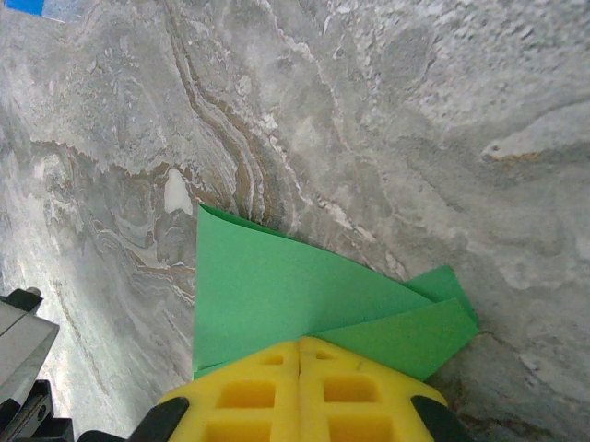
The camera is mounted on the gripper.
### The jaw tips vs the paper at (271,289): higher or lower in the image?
lower

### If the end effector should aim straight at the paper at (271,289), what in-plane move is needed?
left 0.8 centimeters, up 1.1 centimeters

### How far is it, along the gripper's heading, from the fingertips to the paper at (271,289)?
about 1.4 centimeters

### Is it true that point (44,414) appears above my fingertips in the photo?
no

